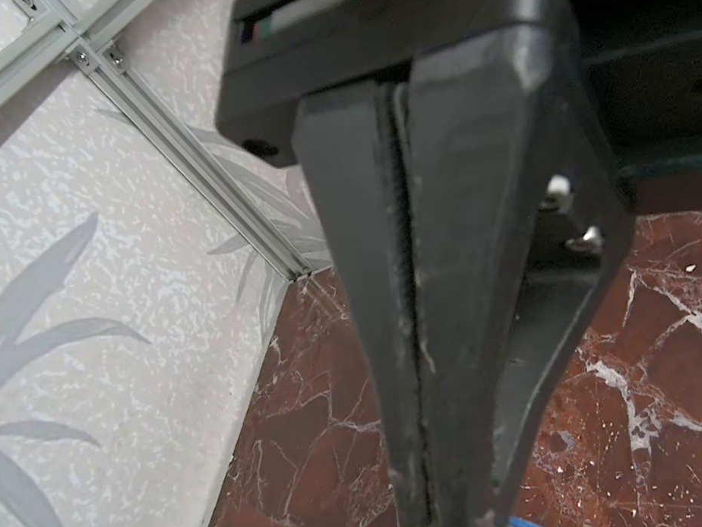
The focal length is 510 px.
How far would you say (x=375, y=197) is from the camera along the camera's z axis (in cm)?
8.6

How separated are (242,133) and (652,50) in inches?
3.03

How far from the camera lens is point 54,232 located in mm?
611

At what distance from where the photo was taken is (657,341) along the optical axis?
37.7cm

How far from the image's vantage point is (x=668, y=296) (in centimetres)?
39.5

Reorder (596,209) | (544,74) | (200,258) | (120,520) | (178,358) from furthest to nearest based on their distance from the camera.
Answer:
1. (200,258)
2. (178,358)
3. (120,520)
4. (596,209)
5. (544,74)

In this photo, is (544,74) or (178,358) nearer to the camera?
(544,74)

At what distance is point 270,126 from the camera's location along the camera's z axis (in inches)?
4.27

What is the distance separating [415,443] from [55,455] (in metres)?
0.55

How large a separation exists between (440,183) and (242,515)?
551 mm

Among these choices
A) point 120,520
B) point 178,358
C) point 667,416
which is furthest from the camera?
point 178,358

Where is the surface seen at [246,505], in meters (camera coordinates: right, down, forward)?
(-0.110, 0.245, 0.550)

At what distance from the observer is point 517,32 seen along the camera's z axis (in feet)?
0.23

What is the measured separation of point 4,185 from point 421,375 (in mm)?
622

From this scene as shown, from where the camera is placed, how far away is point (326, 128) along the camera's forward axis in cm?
9.2

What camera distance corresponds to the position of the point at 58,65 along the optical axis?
2.233 ft

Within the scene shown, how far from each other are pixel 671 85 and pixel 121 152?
2.341 ft

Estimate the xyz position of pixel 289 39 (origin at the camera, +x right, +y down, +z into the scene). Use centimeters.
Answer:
(-1.0, -3.7, 10.3)

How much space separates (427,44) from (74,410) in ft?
1.91

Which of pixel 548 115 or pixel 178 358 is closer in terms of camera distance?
pixel 548 115

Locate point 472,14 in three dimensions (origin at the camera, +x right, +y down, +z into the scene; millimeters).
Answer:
(18, -32, 75)

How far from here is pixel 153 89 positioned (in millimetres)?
731

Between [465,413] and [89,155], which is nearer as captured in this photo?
[465,413]
